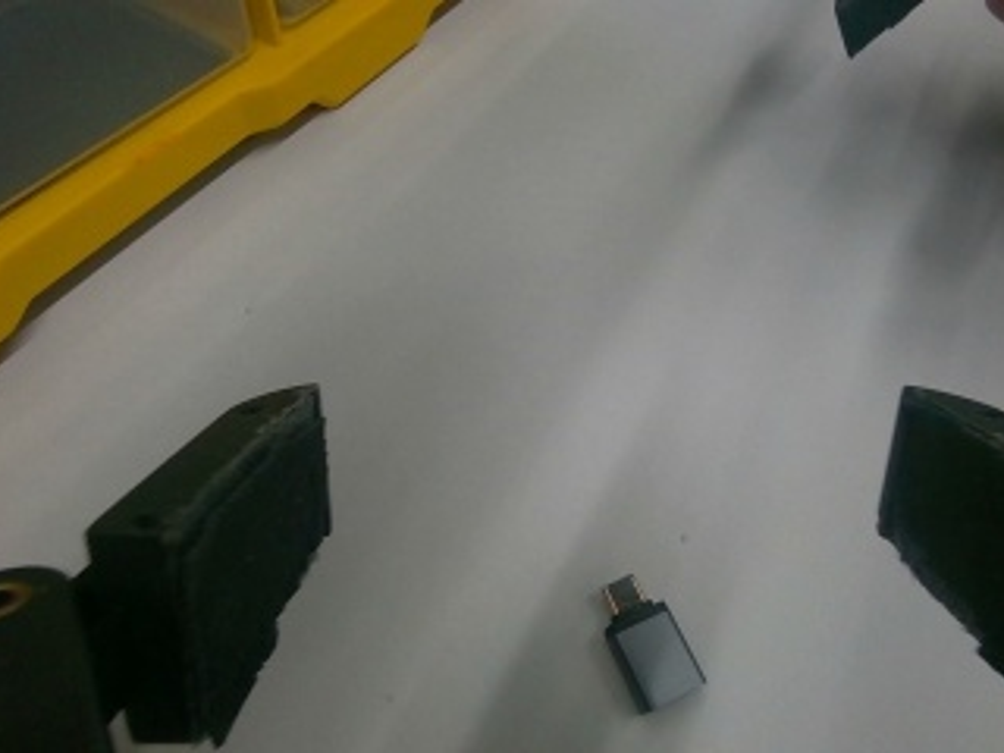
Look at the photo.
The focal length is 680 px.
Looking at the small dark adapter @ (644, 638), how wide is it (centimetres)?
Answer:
1.4 centimetres
